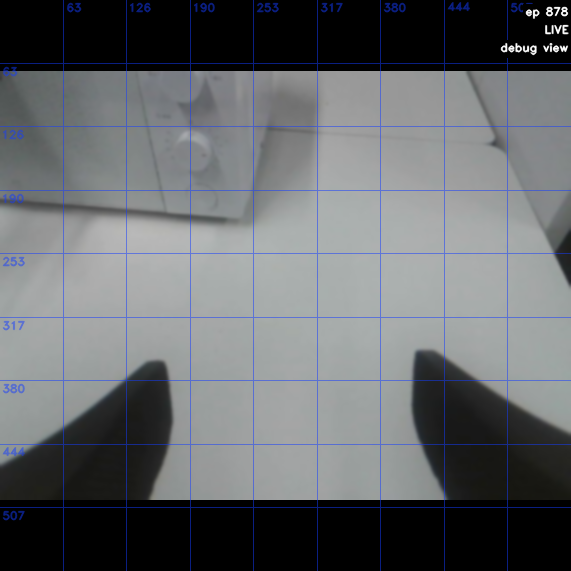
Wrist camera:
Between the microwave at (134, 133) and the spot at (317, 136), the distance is 31 centimetres.
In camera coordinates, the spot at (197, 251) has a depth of 51 centimetres.
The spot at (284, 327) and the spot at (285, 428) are 10 centimetres apart.
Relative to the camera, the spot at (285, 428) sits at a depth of 37 centimetres.
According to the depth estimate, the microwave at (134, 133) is 45 centimetres from the camera.
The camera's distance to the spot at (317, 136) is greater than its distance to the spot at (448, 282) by 20 centimetres.
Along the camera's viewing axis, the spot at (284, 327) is 44 centimetres out.
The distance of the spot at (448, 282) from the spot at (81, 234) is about 42 centimetres.
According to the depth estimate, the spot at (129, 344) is 42 centimetres from the camera.
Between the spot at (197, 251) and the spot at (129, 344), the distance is 13 centimetres.
